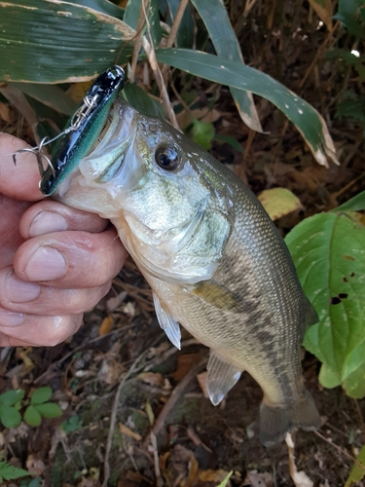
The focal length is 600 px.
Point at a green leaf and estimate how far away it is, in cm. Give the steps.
Location: (259, 88)
Edges: (160, 49), (333, 144)
Apparent size = sqrt((333 - 160)^2 + (144 - 49)^2) = 197 px
Real size: about 15.3 cm
Depth = focal length * real size / apparent size = 600 * 15.3 / 197 = 46.6 cm
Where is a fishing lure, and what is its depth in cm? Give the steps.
Location: (78, 131)
Edges: (39, 188), (122, 69)
Apparent size = sqrt((122 - 39)^2 + (188 - 69)^2) = 145 px
Real size: about 7.4 cm
Depth = focal length * real size / apparent size = 600 * 7.4 / 145 = 30.6 cm
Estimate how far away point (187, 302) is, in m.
0.421
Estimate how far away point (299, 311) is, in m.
0.472
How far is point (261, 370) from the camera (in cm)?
50.4
